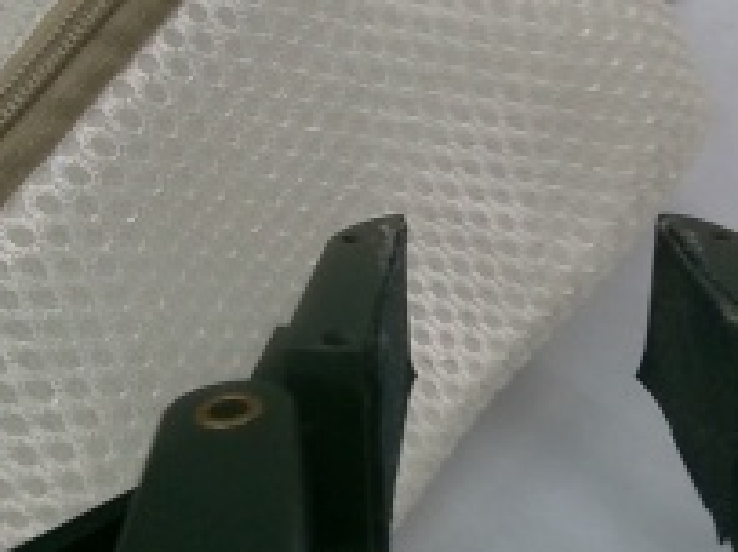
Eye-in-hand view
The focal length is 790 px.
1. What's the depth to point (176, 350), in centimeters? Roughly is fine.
About 13 centimeters from the camera.
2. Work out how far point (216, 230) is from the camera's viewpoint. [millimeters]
I'd say 125 millimeters.
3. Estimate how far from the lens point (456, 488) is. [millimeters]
Maybe 150 millimeters.
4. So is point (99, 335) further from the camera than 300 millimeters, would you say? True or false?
False.
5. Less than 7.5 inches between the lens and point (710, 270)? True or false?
True.
